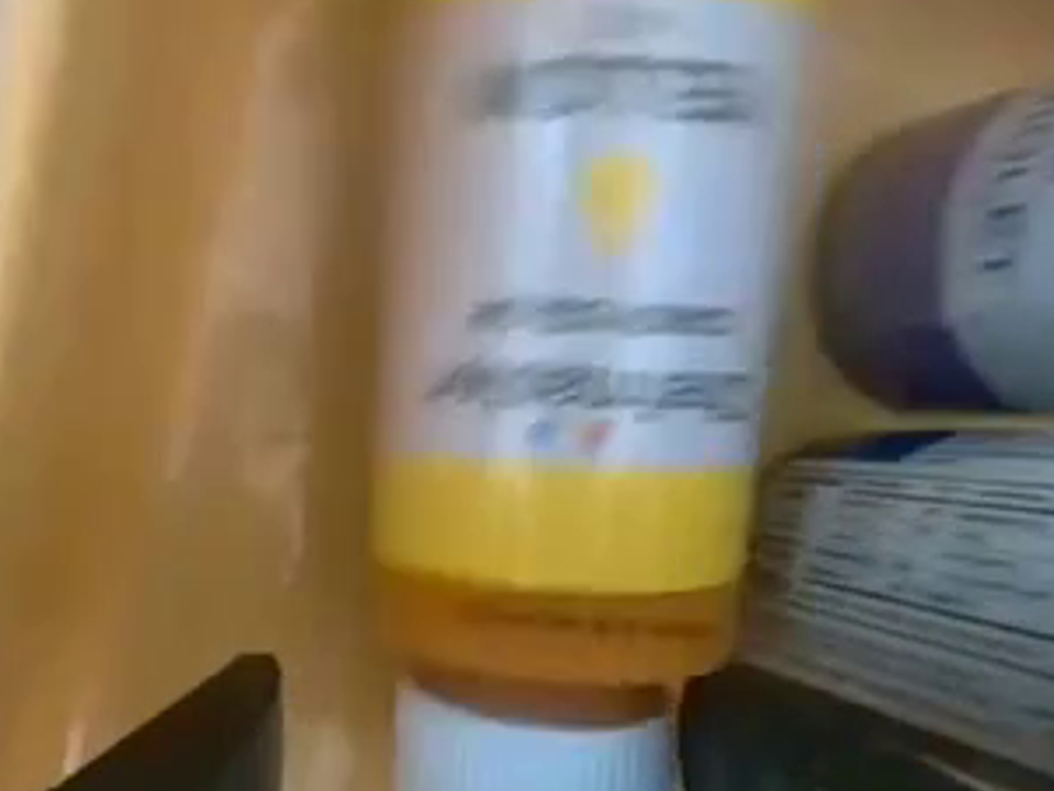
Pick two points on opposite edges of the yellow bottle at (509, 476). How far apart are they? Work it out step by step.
True size: about 3.0 cm
Edges: (380, 468), (747, 493)
Apparent size = sqrt((747 - 380)^2 + (493 - 468)^2) = 368 px
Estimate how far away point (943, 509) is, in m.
0.094
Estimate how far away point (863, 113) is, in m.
0.124
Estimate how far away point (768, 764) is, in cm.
8.5
